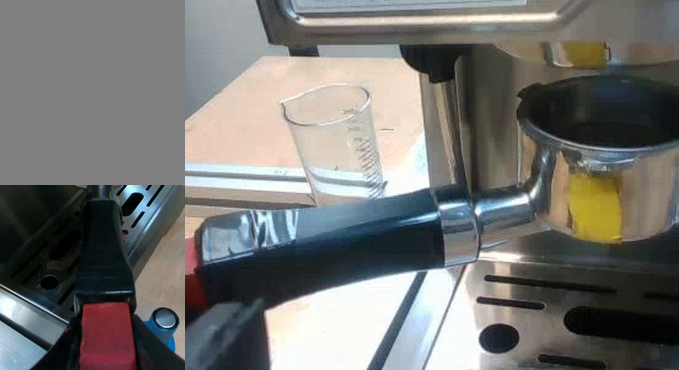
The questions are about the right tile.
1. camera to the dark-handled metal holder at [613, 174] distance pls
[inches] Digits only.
8.5
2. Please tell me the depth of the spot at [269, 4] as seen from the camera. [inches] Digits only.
8.8
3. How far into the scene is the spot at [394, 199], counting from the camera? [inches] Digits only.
9.4
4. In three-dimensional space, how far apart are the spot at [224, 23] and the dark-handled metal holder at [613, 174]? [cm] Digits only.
116.5
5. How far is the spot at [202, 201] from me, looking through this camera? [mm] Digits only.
574
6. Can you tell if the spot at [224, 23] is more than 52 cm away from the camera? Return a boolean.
true
